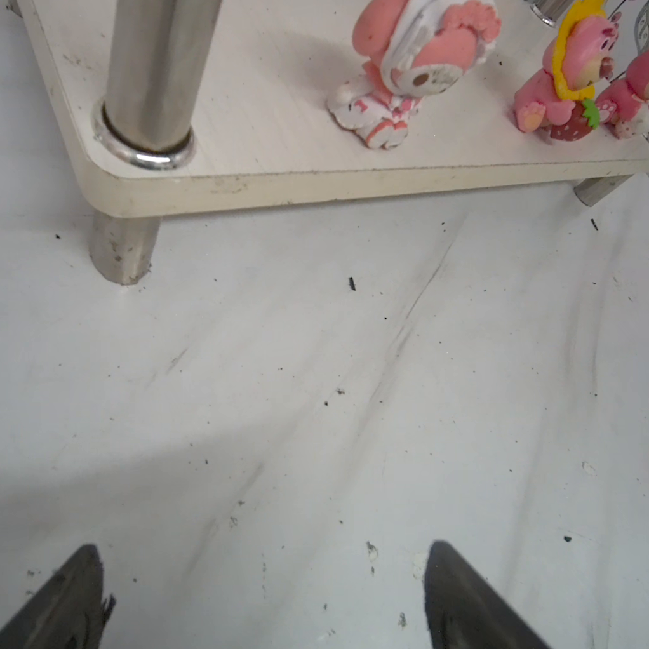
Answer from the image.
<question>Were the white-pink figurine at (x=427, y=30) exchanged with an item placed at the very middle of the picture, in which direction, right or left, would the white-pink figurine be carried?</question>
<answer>Left</answer>
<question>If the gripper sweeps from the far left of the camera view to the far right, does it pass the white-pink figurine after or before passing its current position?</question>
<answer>After</answer>
